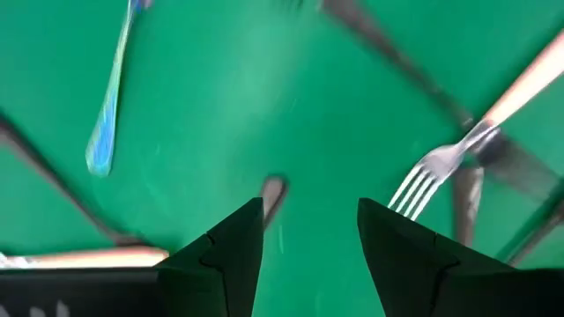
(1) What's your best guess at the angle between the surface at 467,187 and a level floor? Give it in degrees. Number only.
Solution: 4
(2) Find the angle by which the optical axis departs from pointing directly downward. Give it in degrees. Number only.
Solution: 11
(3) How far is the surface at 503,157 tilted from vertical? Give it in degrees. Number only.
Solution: 88
